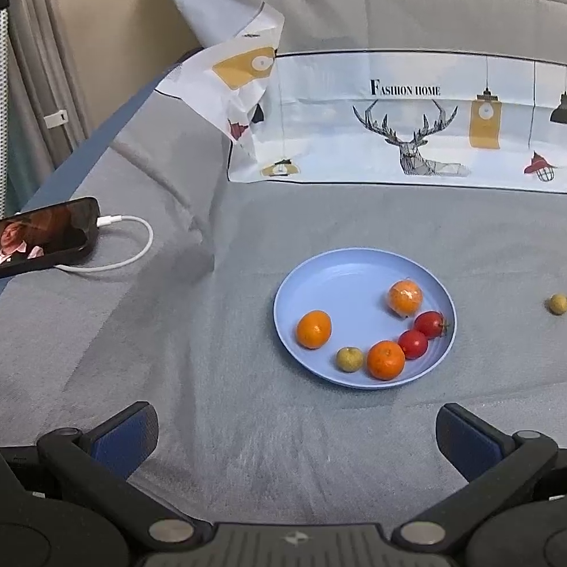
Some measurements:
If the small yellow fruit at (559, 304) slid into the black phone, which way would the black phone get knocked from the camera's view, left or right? left
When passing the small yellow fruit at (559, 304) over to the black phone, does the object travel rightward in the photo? no
